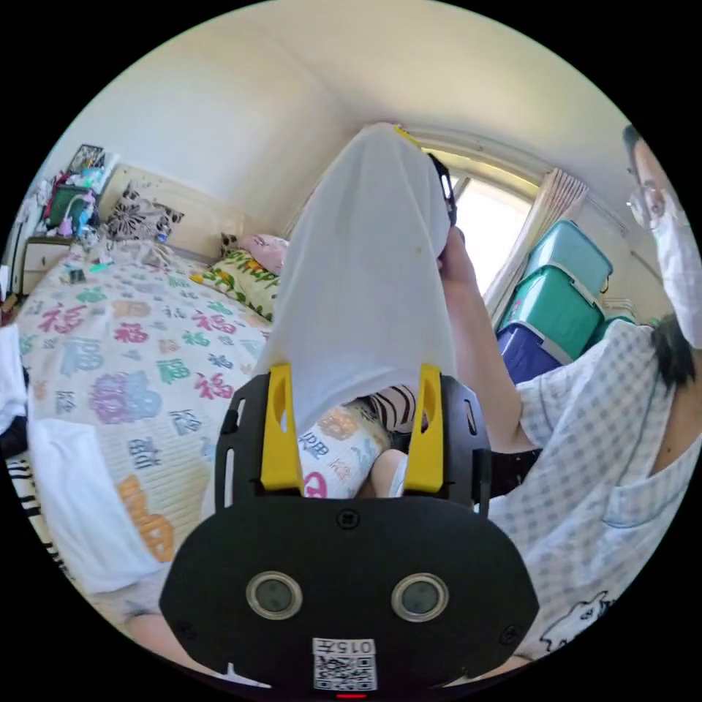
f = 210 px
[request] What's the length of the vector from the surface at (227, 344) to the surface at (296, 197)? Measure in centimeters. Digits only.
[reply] 239.6
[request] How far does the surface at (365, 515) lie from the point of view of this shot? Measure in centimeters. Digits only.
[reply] 4.7
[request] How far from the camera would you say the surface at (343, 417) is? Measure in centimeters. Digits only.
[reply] 97.1
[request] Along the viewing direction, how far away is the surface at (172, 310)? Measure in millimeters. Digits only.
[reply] 814
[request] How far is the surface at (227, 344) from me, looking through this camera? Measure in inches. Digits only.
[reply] 35.2
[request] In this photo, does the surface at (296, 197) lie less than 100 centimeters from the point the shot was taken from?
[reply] Nope.
